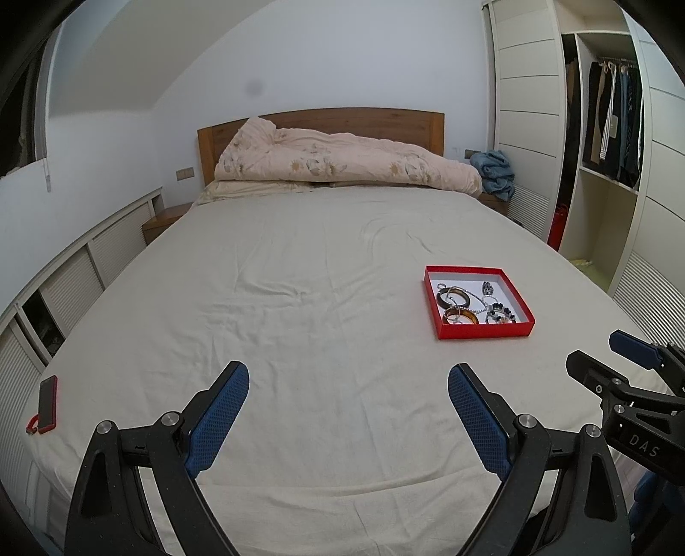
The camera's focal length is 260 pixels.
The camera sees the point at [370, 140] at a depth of 1.5 metres.
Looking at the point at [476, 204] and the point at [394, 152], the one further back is the point at [394, 152].
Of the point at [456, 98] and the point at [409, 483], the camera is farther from the point at [456, 98].
